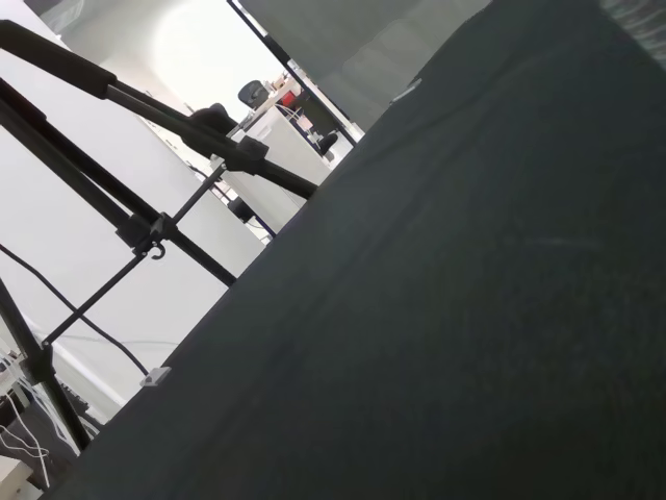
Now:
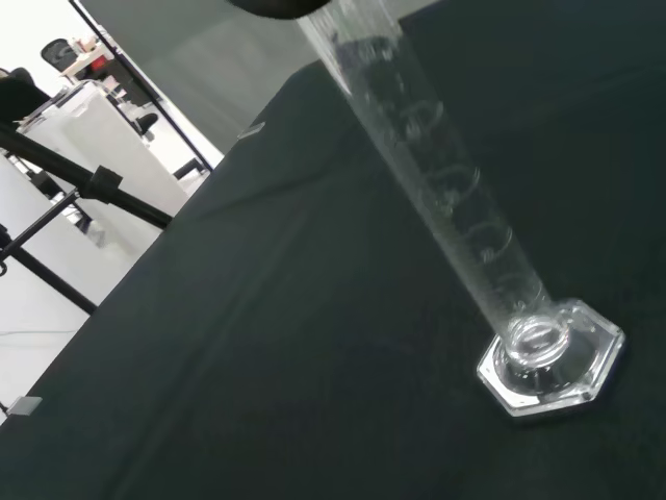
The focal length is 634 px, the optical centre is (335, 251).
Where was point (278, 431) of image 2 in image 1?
[399, 377]
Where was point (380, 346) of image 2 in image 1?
[551, 253]
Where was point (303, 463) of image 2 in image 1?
[429, 414]
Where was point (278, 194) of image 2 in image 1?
[428, 132]
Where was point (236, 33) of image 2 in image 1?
[406, 32]
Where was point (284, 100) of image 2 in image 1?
[444, 53]
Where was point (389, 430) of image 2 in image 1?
[565, 360]
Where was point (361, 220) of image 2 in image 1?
[528, 124]
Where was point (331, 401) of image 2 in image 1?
[474, 331]
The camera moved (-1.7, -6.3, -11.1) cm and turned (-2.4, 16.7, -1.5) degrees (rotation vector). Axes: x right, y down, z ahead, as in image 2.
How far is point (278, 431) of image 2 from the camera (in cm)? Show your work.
Same point in image 1: (399, 377)
Lens distortion: small
Corrected for the turn = (399, 377) rotated by (2.4, -16.7, 1.5) degrees = (210, 350)
Parallax in y = 350 - 431 = -81 px
Pixels from centre = 350 - 251 = 99 px
Depth = (focal length * move down - pixels from centre * move ahead) / parallax = (634 * (-6.3) - 99 * (-11.1)) / (-81) = (-3994.2 - (-1098.9)) / (-81) = -2895.3 / (-81) = 35.7 cm
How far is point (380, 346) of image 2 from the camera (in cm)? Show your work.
Same point in image 1: (551, 253)
Lens distortion: small
Corrected for the turn = (551, 253) rotated by (2.4, -16.7, 1.5) degrees = (359, 230)
Parallax in y = 230 - 346 = -116 px
Pixels from centre = 230 - 251 = -21 px
Depth = (focal length * move down - pixels from centre * move ahead) / parallax = (634 * (-6.3) - (-21) * (-11.1)) / (-116) = (-3994.2 - 233.1) / (-116) = -4227.3 / (-116) = 36.4 cm
